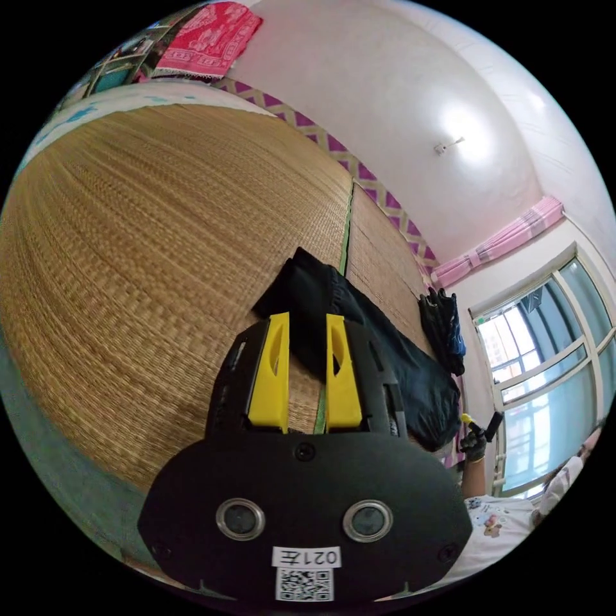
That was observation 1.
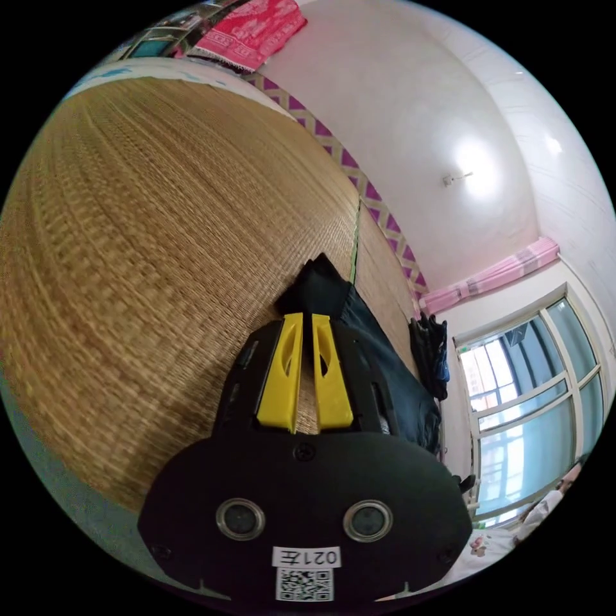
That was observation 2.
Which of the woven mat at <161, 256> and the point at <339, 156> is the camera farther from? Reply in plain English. For the woven mat at <161, 256> versus the point at <339, 156>, the deeper object is the point at <339, 156>.
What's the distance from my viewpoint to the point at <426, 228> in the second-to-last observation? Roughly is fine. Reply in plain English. The depth of the point at <426, 228> in the second-to-last observation is 72 inches.
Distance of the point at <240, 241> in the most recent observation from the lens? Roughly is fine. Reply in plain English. The point at <240, 241> in the most recent observation has a depth from the camera of 8 inches.
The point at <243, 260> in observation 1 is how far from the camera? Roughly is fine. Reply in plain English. The point at <243, 260> in observation 1 has a depth from the camera of 10 inches.
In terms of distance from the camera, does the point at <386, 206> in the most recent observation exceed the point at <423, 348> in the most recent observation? yep
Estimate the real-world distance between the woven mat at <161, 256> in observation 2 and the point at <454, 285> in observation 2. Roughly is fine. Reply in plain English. The direct distance between the woven mat at <161, 256> in observation 2 and the point at <454, 285> in observation 2 works out to 104 inches.
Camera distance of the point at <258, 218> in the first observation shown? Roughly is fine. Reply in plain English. The point at <258, 218> in the first observation shown sits 13 inches from the camera.
